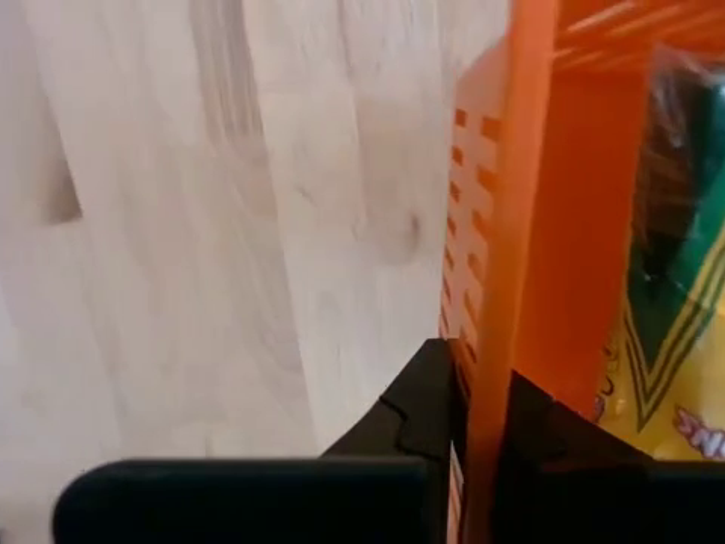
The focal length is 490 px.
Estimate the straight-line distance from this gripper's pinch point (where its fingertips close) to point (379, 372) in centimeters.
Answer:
19.5

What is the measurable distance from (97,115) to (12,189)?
2.13 inches

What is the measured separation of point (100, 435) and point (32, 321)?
0.248ft

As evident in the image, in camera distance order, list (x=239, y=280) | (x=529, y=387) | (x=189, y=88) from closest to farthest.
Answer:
(x=529, y=387), (x=189, y=88), (x=239, y=280)

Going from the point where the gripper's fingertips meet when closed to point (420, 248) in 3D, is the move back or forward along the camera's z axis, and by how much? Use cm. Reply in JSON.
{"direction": "forward", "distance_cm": 16.9}

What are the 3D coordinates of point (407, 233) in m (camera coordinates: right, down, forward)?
(0.026, -0.022, 0.273)

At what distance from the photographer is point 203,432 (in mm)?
296

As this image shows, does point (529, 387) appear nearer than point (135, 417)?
Yes

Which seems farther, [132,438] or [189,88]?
[132,438]

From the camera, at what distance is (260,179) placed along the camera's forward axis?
255 millimetres

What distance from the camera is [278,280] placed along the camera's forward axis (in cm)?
27.3

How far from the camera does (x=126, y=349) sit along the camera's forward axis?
275 mm

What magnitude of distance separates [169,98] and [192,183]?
40 mm

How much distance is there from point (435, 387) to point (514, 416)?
0.014m

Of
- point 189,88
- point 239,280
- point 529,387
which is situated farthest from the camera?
point 239,280

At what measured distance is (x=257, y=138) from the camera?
24.8 centimetres

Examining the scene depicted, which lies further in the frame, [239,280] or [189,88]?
[239,280]

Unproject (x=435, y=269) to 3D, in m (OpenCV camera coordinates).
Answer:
(0.043, -0.001, 0.282)

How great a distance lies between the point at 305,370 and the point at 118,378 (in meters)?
0.102

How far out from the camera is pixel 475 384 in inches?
2.63

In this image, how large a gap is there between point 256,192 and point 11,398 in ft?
0.570

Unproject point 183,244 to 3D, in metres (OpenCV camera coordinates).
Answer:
(-0.092, -0.014, 0.260)

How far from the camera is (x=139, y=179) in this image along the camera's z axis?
248 mm

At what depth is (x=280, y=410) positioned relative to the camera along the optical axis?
0.977 feet

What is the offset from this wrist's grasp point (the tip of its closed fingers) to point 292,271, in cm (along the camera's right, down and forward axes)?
(-5.7, -2.0, 16.4)

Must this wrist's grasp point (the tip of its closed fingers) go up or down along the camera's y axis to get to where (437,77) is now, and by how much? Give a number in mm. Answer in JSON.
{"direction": "up", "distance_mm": 119}

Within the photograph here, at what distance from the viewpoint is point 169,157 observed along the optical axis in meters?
0.247
